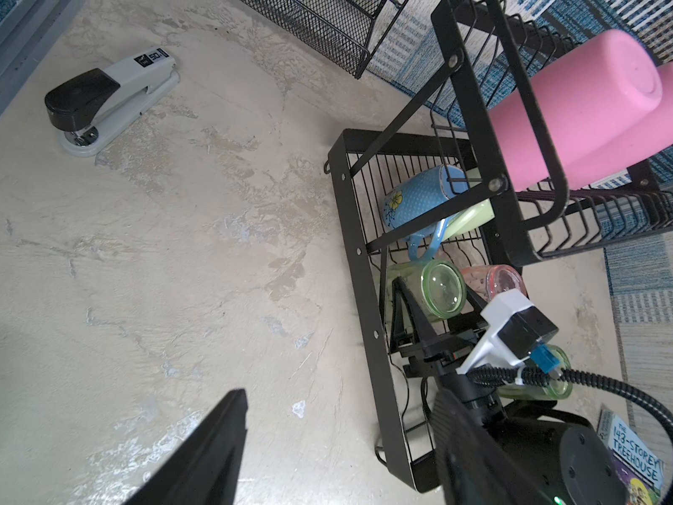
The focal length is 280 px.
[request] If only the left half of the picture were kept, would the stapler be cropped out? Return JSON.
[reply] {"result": "no"}
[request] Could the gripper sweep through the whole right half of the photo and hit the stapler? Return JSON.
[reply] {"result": "no"}
